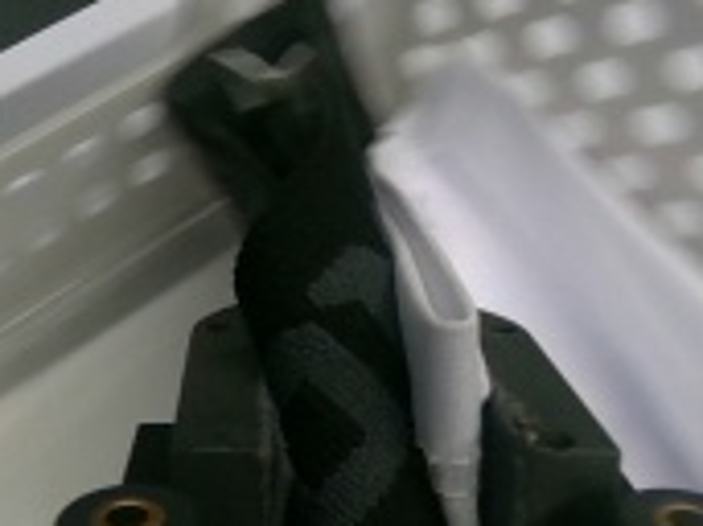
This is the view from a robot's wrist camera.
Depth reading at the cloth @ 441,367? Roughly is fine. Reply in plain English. About 9 cm from the camera.
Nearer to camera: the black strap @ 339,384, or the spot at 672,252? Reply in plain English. I'd say the black strap @ 339,384.
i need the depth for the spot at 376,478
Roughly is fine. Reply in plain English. The camera is 9 cm from the spot at 376,478.
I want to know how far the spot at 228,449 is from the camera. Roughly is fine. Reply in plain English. Roughly 8 cm.
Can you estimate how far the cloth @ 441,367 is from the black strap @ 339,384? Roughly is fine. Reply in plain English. Just about 1 cm.
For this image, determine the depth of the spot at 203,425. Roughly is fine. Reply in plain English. 8 cm from the camera.
